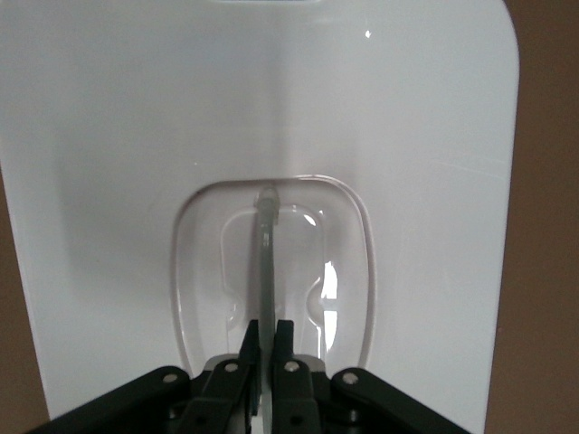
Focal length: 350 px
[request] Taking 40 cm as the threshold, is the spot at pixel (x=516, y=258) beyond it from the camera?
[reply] no
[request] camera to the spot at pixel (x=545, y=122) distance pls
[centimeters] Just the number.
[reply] 17.1
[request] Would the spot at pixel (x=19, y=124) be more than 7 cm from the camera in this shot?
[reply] yes
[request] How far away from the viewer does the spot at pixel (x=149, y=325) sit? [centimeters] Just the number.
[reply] 17.3
